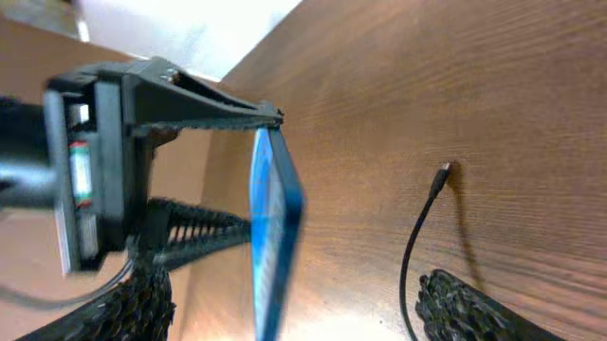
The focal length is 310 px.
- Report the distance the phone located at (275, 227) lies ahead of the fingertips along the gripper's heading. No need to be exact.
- approximately 2 cm
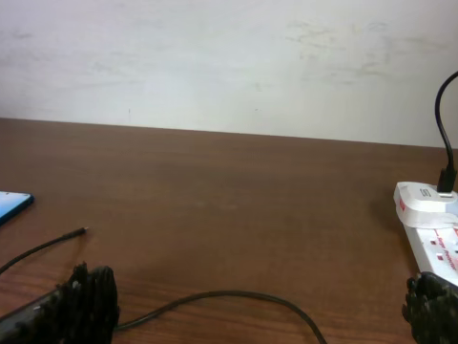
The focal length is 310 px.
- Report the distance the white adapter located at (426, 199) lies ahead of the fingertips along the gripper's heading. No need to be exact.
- approximately 23 cm
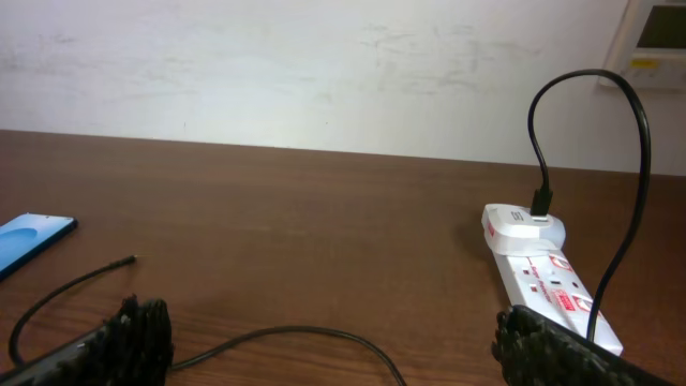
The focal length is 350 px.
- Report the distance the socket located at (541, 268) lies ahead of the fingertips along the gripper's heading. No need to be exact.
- approximately 20 cm
